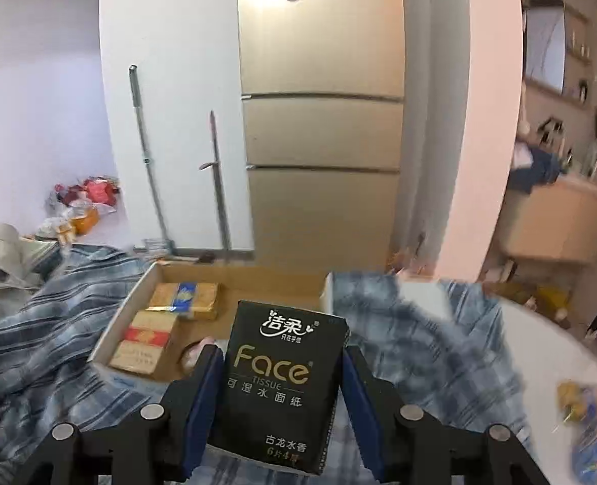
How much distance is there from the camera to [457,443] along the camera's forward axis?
0.06 meters

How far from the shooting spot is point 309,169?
101.7cm

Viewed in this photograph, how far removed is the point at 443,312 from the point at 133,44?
175.7 cm

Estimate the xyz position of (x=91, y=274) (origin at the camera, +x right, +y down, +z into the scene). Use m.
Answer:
(-0.315, 0.042, 0.399)

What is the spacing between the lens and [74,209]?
214.5 centimetres

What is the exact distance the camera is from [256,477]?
201mm

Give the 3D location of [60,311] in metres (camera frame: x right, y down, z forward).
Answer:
(-0.327, 0.088, 0.329)

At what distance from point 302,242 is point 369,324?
0.81m

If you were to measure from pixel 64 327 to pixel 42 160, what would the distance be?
282.1 cm

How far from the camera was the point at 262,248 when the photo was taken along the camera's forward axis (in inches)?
46.79

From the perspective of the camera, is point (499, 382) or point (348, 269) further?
point (348, 269)

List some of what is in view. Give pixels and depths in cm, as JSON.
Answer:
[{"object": "partly filled cardboard box", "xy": [279, 284], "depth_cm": 39.5}, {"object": "black Face tissue pack", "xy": [279, 385], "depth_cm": 10.3}]

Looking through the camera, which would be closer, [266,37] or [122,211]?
[266,37]

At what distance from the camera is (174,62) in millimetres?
1281

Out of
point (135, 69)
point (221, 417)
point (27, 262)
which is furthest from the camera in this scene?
point (135, 69)

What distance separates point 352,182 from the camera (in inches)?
40.26

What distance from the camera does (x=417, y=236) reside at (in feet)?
4.93

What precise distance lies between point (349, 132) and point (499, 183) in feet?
2.10
